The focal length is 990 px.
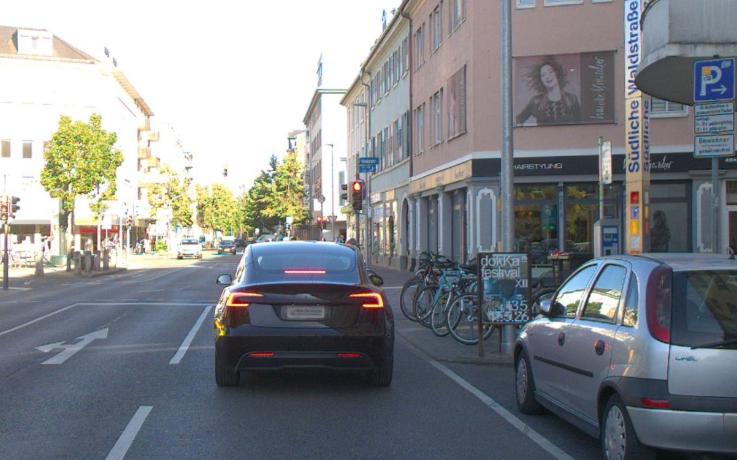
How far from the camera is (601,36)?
3090 centimetres

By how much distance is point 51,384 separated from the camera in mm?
10015

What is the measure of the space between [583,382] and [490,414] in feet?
5.56

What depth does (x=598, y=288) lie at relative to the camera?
7283 millimetres

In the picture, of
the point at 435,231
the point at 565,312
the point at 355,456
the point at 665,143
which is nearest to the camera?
the point at 355,456

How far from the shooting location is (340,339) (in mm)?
9436

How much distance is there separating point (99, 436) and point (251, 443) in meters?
1.20

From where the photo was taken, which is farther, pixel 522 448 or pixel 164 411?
pixel 164 411

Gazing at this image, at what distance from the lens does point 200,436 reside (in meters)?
7.52

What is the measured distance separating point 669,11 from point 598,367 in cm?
775

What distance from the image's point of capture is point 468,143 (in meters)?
32.7

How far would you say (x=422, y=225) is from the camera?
1642 inches

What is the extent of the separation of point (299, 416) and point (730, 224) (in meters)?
29.0

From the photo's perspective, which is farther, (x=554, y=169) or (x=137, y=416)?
(x=554, y=169)

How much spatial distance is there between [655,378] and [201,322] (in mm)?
12372

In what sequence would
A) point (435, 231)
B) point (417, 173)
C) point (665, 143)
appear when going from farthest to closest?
point (417, 173)
point (435, 231)
point (665, 143)

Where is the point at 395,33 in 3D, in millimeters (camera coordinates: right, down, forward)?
(1255, -8995, 47881)

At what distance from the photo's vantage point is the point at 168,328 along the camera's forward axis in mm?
16353

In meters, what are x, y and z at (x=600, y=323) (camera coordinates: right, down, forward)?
(1.61, 0.62, 7.02)

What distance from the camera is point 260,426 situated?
316 inches

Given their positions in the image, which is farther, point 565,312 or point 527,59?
point 527,59

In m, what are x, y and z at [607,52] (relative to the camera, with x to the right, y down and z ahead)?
(7.22, -5.13, 30.79)

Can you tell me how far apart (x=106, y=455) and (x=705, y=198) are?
1028 inches
